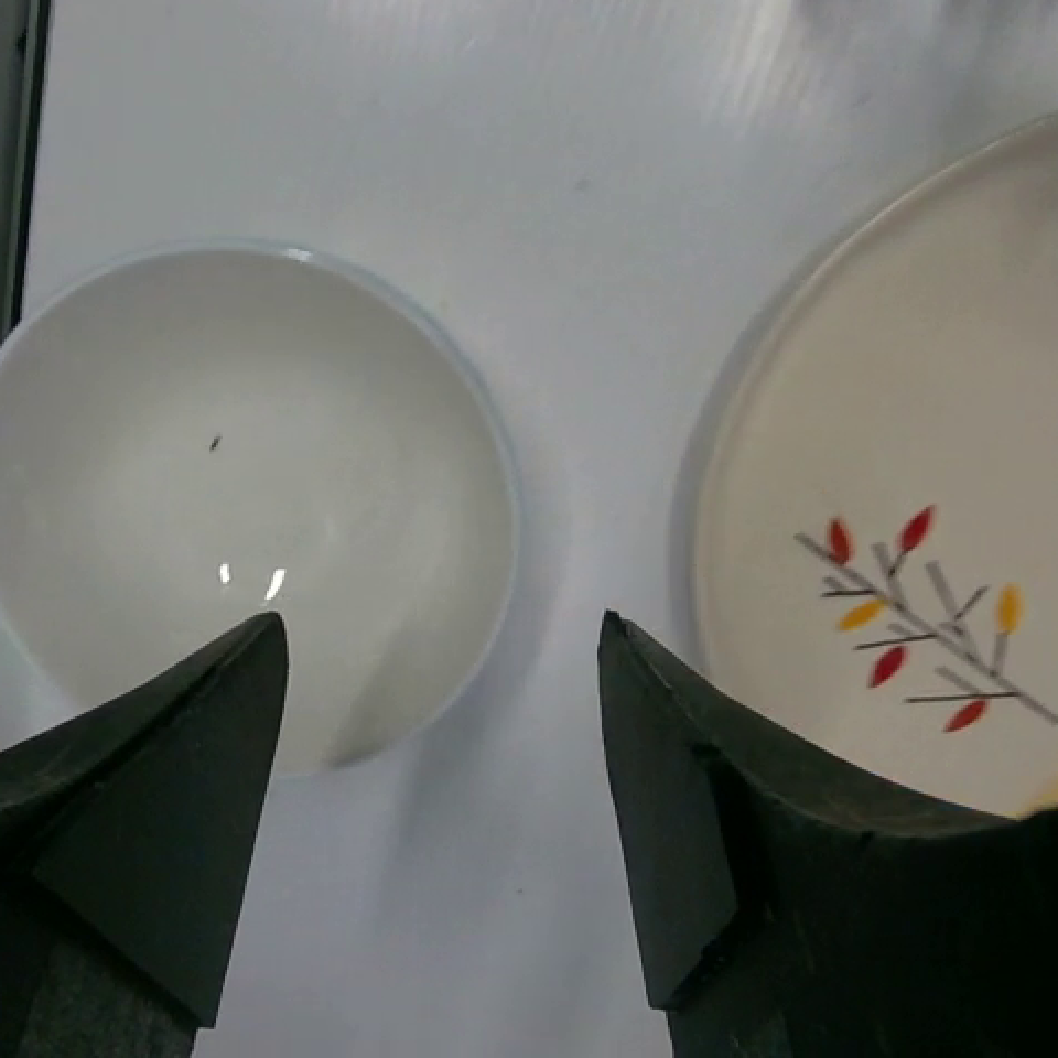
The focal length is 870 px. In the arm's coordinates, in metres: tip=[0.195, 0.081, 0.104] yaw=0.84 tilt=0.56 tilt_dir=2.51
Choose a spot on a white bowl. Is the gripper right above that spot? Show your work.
White bowl: at (228, 430)
Where the gripper would land: (471, 504)
Error right in the picture ≈ -0.069 m
Error up in the picture ≈ 0.014 m
Picture right, in the arm's axes = (cos(yaw), sin(yaw)) = (cos(0.84), sin(0.84)) = (0.667, 0.745)
Picture up, in the arm's axes = (-sin(yaw), cos(yaw)) = (-0.745, 0.667)
Move = error right × picture right + error up × picture up = -0.069 × (0.667, 0.745) + 0.014 × (-0.745, 0.667) = (-0.056, -0.042) m
New position = tip + move = (0.195, 0.081) + (-0.056, -0.042) = (0.139, 0.039) m
Length of the move = √((-0.056)² + (-0.042)²) = 0.070 m
Lined up (within 0.02 m)? 0.070 ≥ 0.02, so no
